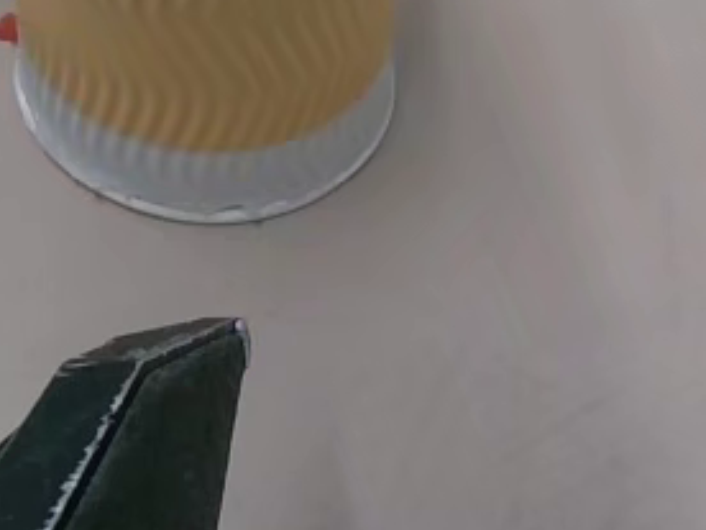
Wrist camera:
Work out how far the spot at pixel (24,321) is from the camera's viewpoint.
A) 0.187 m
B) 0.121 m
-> A
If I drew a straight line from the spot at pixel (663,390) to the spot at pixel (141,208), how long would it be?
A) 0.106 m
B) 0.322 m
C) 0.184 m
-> A
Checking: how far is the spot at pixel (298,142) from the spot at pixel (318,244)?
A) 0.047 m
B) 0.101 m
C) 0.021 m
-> C
